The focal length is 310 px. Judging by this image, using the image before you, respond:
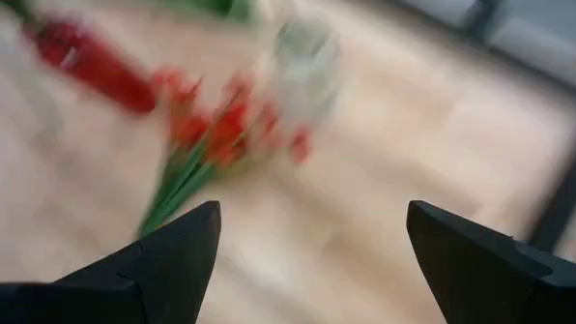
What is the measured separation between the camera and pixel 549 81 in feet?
1.00

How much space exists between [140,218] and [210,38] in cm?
21.7

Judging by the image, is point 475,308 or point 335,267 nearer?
point 475,308

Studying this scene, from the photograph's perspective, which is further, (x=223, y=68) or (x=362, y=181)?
(x=223, y=68)

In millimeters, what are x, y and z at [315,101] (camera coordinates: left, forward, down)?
(-29, 334, -65)

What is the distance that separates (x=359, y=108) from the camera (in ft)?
1.09

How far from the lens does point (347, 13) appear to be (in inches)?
13.99

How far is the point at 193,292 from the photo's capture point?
0.08m

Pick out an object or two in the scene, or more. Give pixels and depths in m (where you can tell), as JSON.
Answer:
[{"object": "clear vase", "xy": [303, 64]}, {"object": "red vase", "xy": [86, 54], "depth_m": 0.264}]

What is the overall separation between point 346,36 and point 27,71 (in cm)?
38.8

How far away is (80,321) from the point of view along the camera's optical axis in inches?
1.71

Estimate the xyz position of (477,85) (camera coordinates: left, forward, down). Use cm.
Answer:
(-19.8, 32.3, -8.0)

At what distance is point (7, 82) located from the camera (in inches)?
15.18

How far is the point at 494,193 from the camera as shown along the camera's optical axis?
30.1cm

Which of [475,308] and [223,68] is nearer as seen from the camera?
[475,308]

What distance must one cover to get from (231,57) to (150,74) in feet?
0.32

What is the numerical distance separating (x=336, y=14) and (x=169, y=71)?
0.20 metres

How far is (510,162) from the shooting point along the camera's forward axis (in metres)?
0.30
